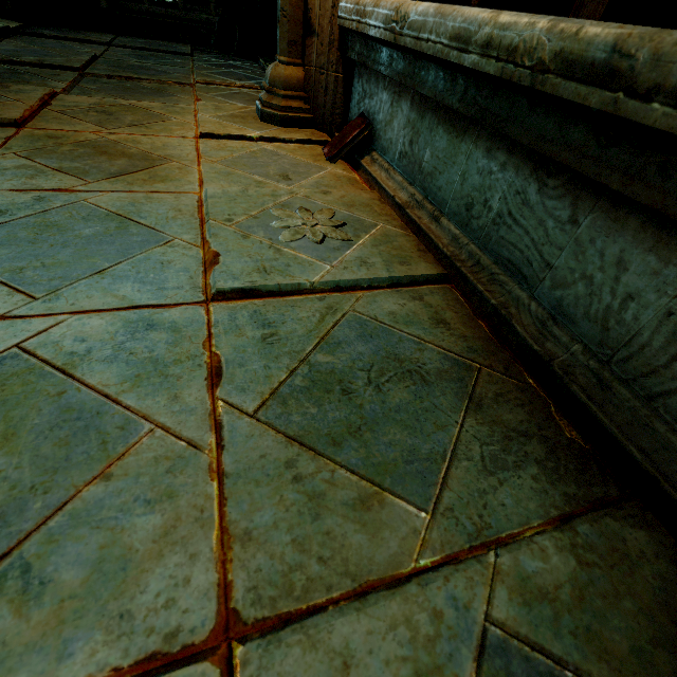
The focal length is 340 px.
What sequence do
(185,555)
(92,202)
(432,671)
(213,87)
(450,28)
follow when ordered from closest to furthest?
1. (432,671)
2. (185,555)
3. (450,28)
4. (92,202)
5. (213,87)

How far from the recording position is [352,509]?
29.6 inches

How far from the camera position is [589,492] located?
860 millimetres

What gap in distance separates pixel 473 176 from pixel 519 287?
549 mm

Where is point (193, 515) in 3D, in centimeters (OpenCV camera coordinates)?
(-30, 37, 70)

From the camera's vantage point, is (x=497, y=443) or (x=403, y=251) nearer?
(x=497, y=443)

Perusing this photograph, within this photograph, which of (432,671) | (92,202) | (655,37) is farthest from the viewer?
(92,202)

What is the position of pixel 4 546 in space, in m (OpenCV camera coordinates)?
(-0.62, 0.38, 0.62)

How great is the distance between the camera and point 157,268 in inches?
49.9

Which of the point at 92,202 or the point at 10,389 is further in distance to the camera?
the point at 92,202

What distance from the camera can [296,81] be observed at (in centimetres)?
259

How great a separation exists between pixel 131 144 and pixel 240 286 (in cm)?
167

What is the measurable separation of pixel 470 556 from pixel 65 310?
1.30 meters

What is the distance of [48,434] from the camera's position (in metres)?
0.78

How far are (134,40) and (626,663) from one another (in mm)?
7251

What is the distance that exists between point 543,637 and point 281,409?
2.28ft

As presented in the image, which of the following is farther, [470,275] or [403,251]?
[403,251]

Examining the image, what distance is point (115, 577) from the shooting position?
0.61 meters

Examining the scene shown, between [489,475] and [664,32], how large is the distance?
1.05 meters

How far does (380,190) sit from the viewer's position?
2.11 metres

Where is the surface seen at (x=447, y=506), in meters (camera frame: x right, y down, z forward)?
(0.25, 0.39, 0.79)

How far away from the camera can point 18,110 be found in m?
2.14

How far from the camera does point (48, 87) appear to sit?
2.74 m
